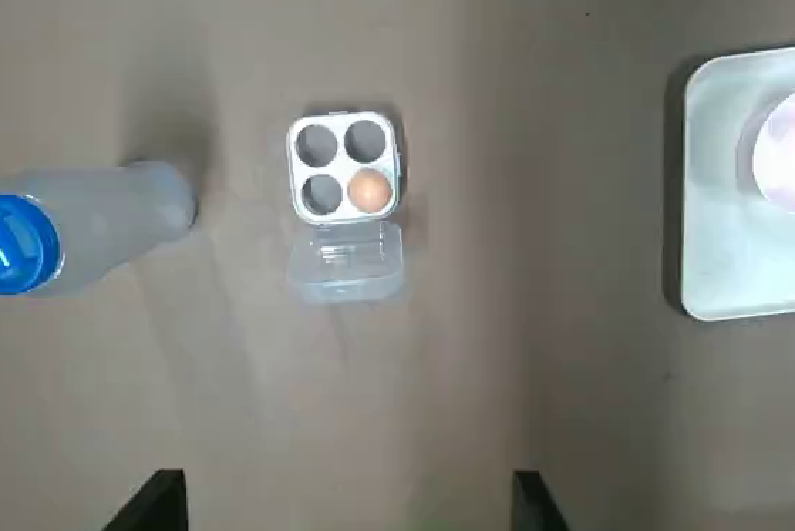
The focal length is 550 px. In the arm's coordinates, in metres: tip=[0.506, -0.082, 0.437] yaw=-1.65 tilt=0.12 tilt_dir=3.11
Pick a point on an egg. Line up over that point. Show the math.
Egg: at (369, 188)
Going straight down, the gripper lands at: (376, 260)
Gap right in the image ≈ -0.008 m
Gap up in the image ≈ 0.061 m
Image right, in the arm's axes = (cos(yaw), sin(yaw)) = (cos(-1.65), sin(-1.65)) = (-0.079, -0.997)
Image up, in the arm's axes = (-sin(yaw), cos(yaw)) = (0.997, -0.079)
Move = gap right · image right + gap up · image up = -0.008 · (-0.079, -0.997) + 0.061 · (0.997, -0.079) = (0.061, 0.003) m
Target = tip + move = (0.506, -0.082) + (0.061, 0.003) = (0.567, -0.079) m
Distance to move = √(0.061² + 0.003²) = 0.061 m
Lined up already (within 0.02 m)? 0.061 ≥ 0.02, so no
